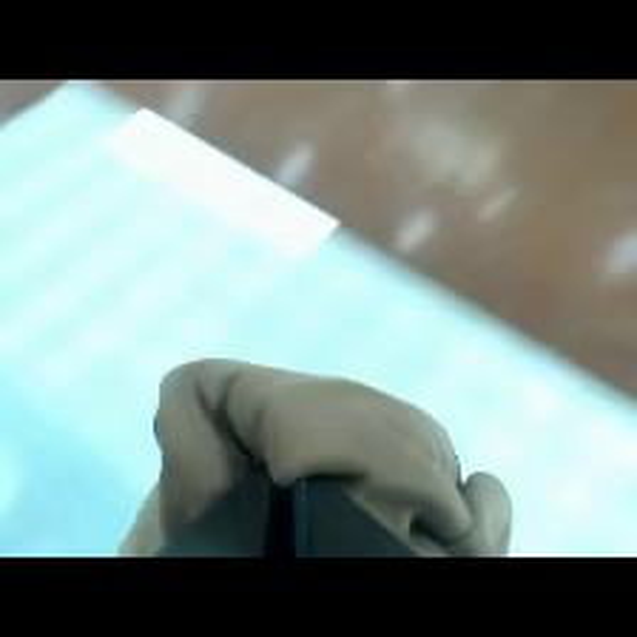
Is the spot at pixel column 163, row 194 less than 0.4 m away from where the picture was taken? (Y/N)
N
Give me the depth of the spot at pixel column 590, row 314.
approx. 0.722 m
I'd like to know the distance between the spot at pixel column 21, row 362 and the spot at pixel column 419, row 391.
approx. 0.423 m
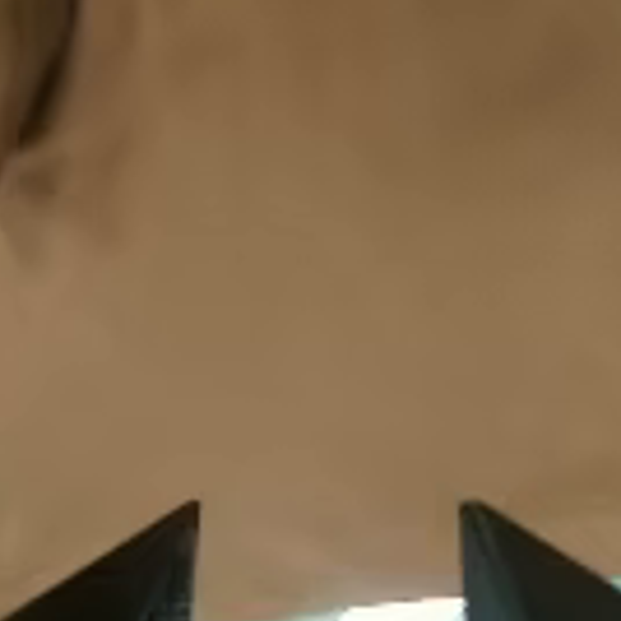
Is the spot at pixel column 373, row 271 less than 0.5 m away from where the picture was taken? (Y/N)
Y
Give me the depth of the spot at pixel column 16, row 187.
approx. 0.338 m
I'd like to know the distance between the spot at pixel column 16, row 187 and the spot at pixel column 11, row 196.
approx. 0.004 m
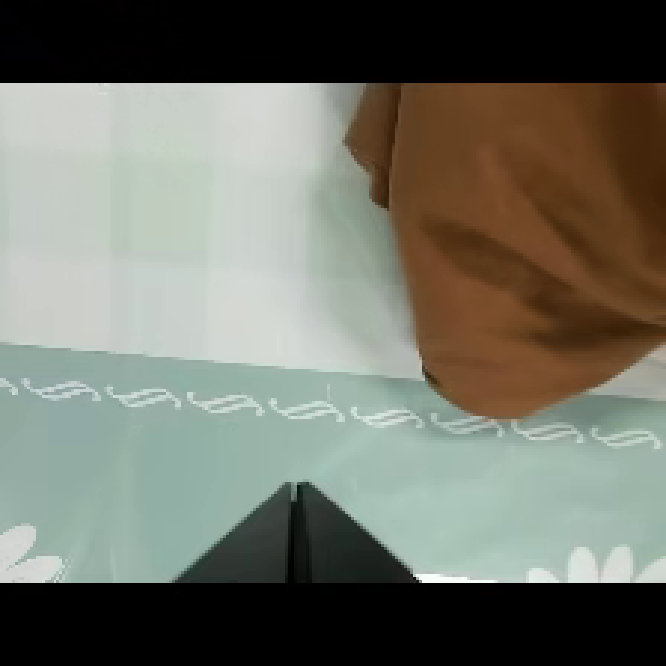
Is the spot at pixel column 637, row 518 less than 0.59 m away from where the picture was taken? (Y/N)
Y
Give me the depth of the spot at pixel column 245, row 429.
approx. 0.314 m
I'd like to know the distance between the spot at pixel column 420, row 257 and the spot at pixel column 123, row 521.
approx. 0.188 m
